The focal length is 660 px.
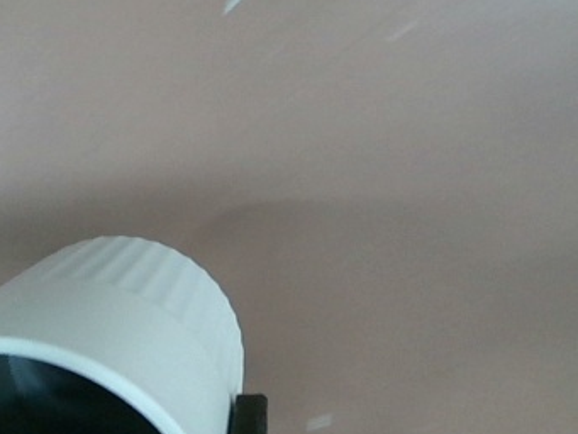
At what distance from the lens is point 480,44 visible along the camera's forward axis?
0.256 m

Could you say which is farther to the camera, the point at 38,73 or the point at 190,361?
the point at 38,73

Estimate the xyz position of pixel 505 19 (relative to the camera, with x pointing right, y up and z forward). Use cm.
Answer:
(8.4, 7.7, 25.3)

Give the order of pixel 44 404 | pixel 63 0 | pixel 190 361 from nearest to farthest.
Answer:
pixel 190 361, pixel 44 404, pixel 63 0

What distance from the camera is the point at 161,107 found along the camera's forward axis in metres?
0.263

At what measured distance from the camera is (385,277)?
0.275m

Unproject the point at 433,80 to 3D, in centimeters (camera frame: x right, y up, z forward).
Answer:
(5.7, 5.4, 25.9)

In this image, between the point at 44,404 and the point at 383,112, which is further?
the point at 383,112

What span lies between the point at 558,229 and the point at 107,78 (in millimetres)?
193

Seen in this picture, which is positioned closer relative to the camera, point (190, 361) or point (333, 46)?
point (190, 361)

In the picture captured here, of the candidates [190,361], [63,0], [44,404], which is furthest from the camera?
[63,0]

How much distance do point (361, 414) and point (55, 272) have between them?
0.570 feet

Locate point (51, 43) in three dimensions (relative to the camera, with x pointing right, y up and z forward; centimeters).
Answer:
(-9.6, 7.0, 25.9)

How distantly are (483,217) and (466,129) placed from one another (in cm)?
3.7

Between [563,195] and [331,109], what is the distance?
100 millimetres

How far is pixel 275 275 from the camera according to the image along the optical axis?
0.276 meters

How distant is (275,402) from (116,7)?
0.583 feet

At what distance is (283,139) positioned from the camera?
265 mm

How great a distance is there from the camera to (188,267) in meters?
0.186

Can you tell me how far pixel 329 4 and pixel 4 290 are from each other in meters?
0.167

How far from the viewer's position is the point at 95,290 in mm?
143

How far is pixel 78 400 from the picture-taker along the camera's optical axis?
20.8 cm

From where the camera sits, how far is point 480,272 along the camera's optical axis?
10.77 inches
